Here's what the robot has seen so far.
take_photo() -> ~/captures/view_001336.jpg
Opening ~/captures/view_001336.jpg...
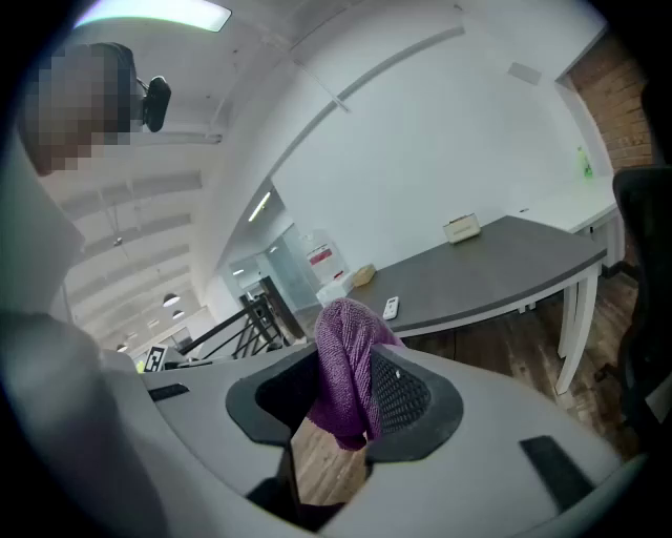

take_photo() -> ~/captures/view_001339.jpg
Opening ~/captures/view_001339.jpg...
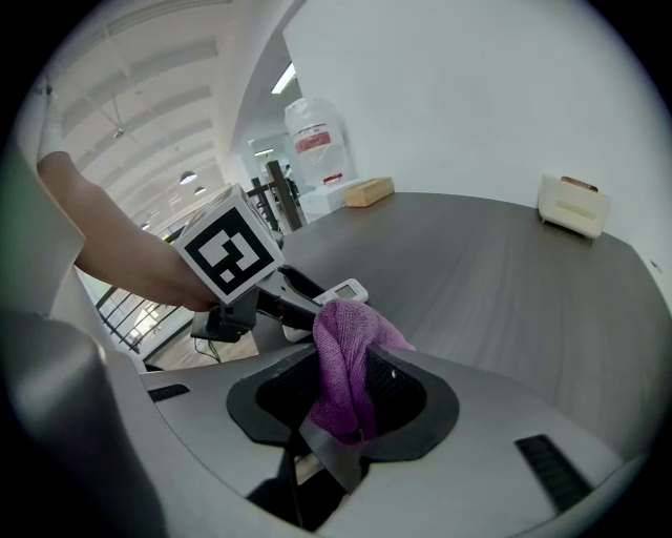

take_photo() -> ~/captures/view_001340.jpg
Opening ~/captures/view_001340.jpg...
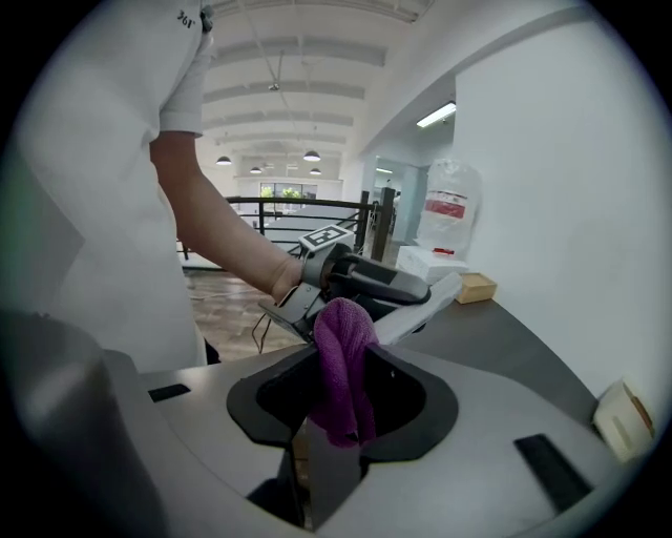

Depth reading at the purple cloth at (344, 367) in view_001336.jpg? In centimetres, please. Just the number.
9.2
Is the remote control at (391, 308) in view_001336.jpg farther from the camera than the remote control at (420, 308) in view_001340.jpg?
yep
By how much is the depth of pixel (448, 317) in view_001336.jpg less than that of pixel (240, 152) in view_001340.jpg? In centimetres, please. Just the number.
346.0
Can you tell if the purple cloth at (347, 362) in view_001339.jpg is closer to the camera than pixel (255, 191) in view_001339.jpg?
yep
